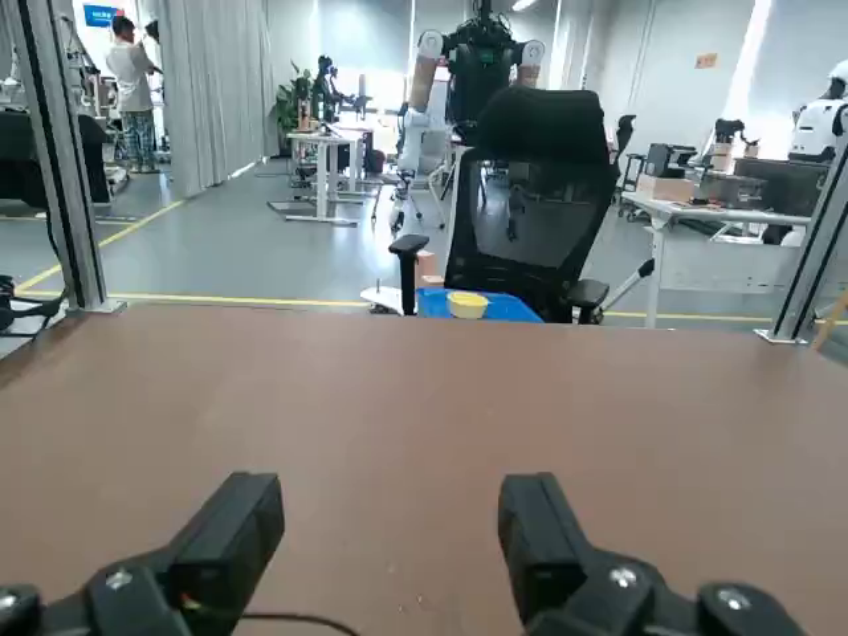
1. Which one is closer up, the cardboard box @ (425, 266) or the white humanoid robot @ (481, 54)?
the white humanoid robot
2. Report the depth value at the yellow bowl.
140.0 cm
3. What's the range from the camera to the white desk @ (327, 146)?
456.2 cm
